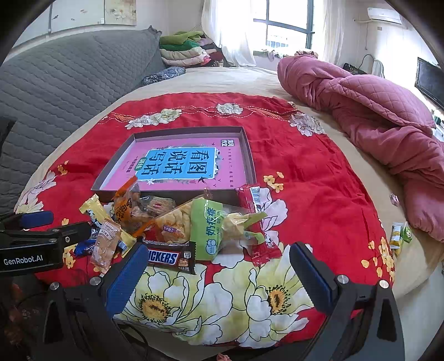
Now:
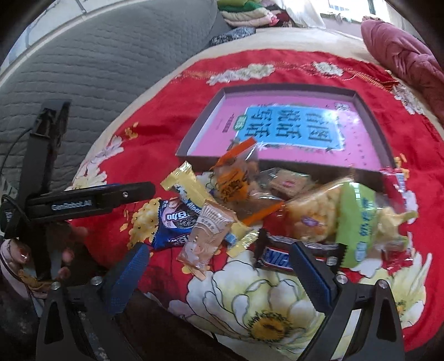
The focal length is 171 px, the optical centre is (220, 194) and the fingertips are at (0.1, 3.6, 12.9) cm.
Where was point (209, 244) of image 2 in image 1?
[107, 248]
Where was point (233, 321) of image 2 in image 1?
[129, 304]
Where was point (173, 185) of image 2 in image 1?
[86, 209]
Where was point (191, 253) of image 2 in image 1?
[96, 254]
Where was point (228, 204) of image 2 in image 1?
[121, 223]
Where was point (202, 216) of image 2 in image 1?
[101, 228]
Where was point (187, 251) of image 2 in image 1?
[94, 253]
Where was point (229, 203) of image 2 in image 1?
[122, 222]
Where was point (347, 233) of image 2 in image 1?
[195, 234]
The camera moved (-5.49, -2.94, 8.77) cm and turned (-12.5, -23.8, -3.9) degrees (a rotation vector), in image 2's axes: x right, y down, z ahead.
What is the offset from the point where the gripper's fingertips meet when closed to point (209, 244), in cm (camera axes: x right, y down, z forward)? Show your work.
Same point in image 1: (107, 248)
Lens distortion: too large to triangulate
Depth ≈ 15.5 cm
Right of the camera = (x - centre x) × depth / focal length = (209 - 220) × 15.5 / 171 = -1.0 cm
Down from the camera = (y - centre y) × depth / focal length = (244 - 194) × 15.5 / 171 = 4.5 cm
From the fingertips = (right, down, depth) - fingertips = (-1.0, 4.5, 15.5) - (0.1, 3.6, 12.9) = (-1.1, 0.9, 2.6) cm
If I closed now, would that point be between the fingertips? no
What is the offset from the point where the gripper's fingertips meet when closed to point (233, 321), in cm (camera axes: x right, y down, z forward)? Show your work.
Same point in image 1: (129, 304)
Lens distortion: significant, but it mostly cancels in the depth
Without the rotation = (129, 304) rotated by (12.5, 23.8, 3.9) degrees = (207, 245)
Parallax in y = 245 - 321 = -76 px
Pixels from centre = 245 - 194 = 51 px
Depth = (focal length × move down - pixels from centre × move ahead) / parallax = (171 × (-2.94) - 51 × 8.77) / (-76) = (-502.74 - 447.27) / (-76) = -950.01 / (-76) = 12.5 cm
Right of the camera ≈ 1.3 cm
Down from the camera ≈ 11.7 cm
From the fingertips = (right, down, depth) - fingertips = (1.3, 11.7, 12.5) - (0.1, 3.6, 12.9) = (1.2, 8.1, -0.4) cm
If I closed now, would that point be between the fingertips? no
